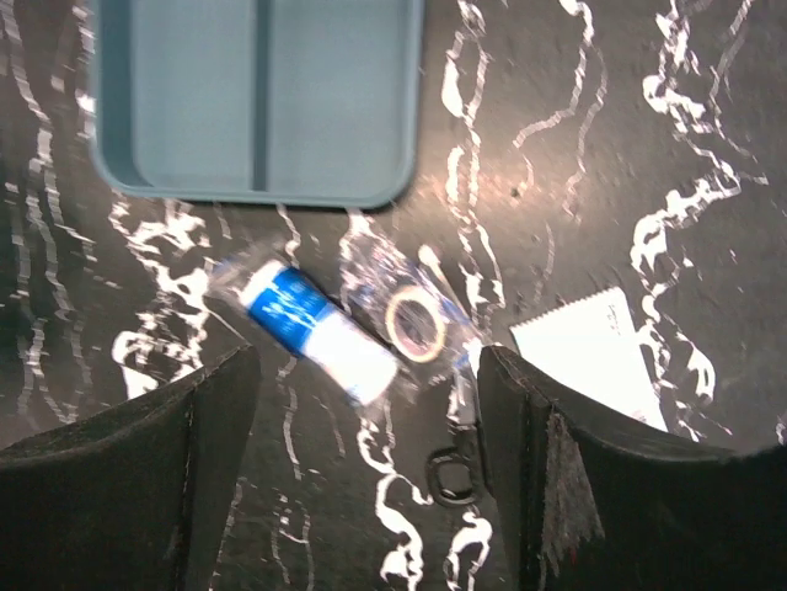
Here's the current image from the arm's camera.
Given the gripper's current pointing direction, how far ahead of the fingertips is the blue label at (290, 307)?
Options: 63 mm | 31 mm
63 mm
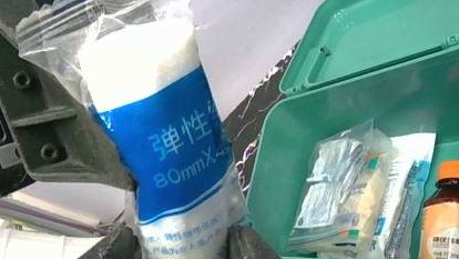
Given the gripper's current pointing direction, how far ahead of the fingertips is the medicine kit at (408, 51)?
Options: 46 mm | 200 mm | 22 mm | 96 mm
200 mm
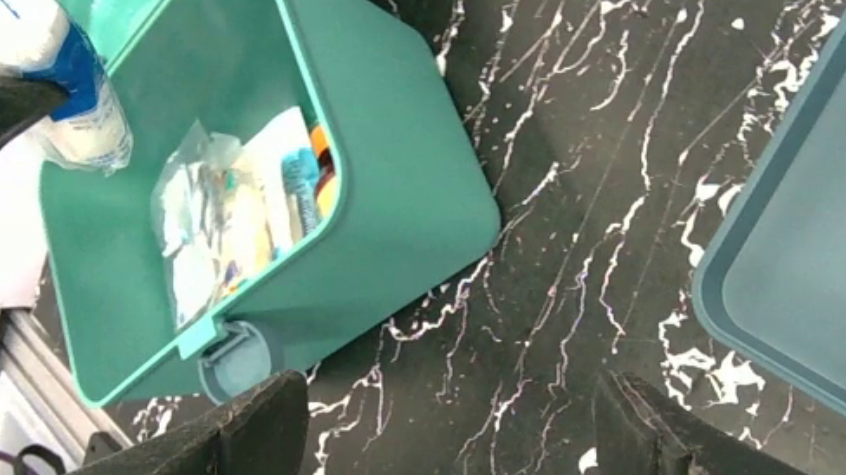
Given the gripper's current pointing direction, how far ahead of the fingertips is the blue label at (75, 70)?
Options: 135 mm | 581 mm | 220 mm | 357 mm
135 mm
